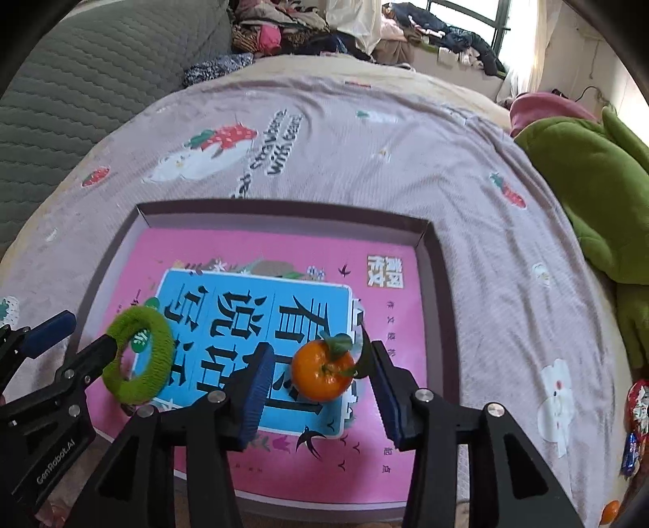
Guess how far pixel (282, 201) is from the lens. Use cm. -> About 20.6 centimetres.
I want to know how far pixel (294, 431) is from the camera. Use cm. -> About 14.0 centimetres.
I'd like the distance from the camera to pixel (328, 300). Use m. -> About 0.188 metres.
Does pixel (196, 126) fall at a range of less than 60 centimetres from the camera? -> Yes.
